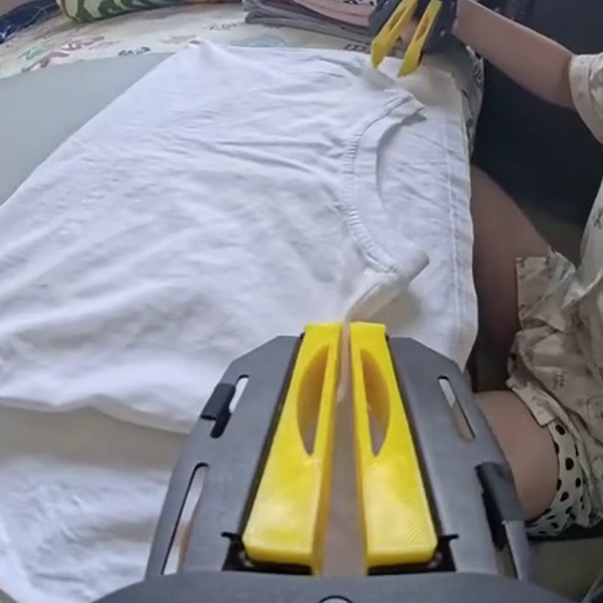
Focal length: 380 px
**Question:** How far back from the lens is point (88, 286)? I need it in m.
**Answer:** 0.264 meters

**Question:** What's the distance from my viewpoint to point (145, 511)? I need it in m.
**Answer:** 0.182 meters

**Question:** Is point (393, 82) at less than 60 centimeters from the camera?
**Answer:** yes

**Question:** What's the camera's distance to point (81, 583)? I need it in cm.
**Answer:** 15.5 centimeters

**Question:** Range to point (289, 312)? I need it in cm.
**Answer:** 24.3 centimeters

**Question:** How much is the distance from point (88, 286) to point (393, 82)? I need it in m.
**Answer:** 0.436 meters

